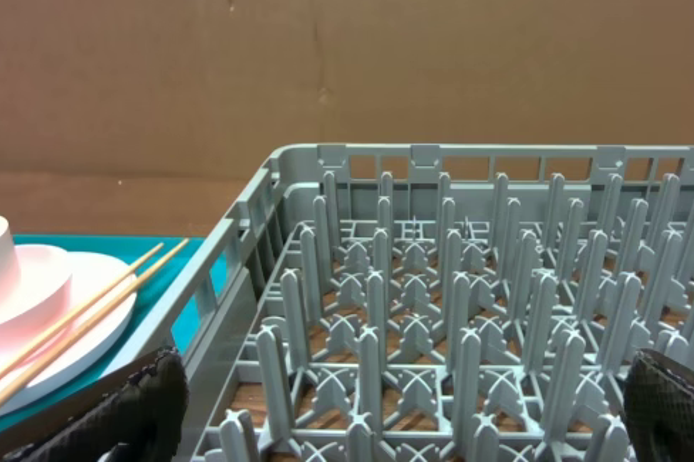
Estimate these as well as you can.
<question>Straight-line distance from the fingertips of the gripper to the dish rack at 532,236: at most 0.3 m? Answer in JSON.</question>
<answer>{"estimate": true}</answer>
<question>Horizontal direction for moving the dish rack at 532,236 to the round pale pink plate at 97,267? (left/right)
Answer in JSON.</question>
<answer>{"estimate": "left"}</answer>
